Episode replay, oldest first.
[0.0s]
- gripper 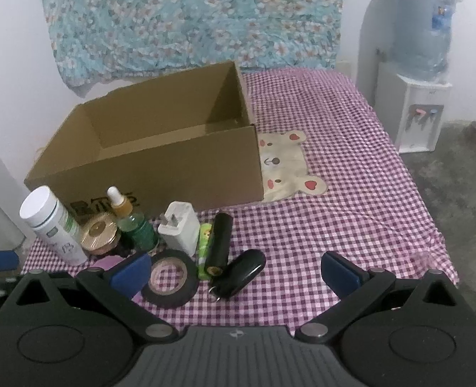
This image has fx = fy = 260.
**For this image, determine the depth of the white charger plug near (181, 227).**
26.3 cm

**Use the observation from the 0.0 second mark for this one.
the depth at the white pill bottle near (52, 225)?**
24.8 cm

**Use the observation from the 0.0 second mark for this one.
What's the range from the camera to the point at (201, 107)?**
44.9 cm

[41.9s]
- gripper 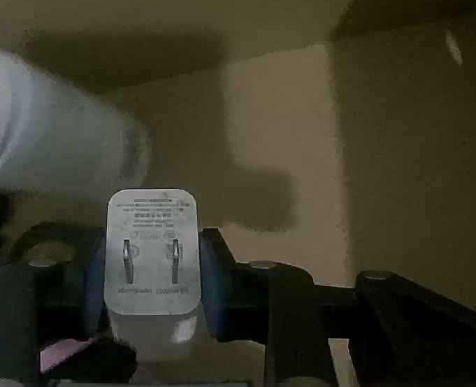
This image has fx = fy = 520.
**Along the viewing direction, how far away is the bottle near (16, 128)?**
16.3 cm

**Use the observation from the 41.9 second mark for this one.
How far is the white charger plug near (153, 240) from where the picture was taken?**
12.5 cm

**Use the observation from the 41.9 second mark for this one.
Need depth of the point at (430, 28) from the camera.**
19.9 cm

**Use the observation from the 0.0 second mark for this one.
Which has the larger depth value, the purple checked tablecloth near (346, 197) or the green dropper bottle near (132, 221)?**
the purple checked tablecloth

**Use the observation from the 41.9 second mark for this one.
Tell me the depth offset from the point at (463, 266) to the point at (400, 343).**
-11.4 cm

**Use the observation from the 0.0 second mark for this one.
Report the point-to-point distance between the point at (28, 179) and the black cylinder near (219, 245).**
26.7 cm

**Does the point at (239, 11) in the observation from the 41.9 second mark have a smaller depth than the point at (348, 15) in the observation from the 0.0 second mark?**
yep

